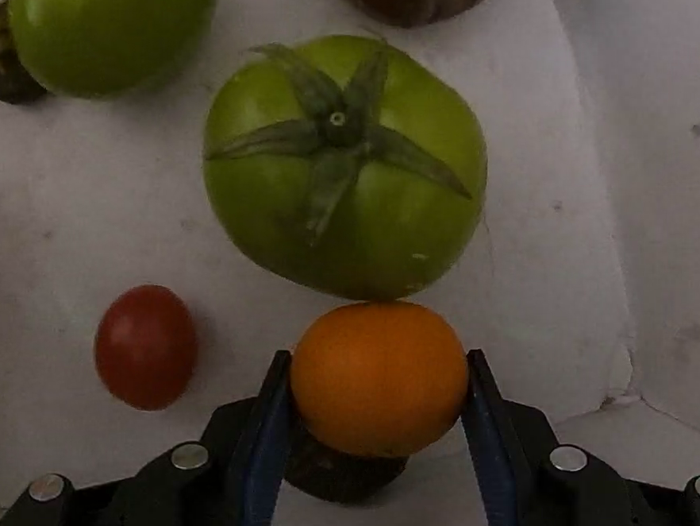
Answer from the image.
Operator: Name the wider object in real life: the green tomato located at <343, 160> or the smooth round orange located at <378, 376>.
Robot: The green tomato.
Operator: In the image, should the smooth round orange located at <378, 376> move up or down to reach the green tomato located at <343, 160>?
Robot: Up.
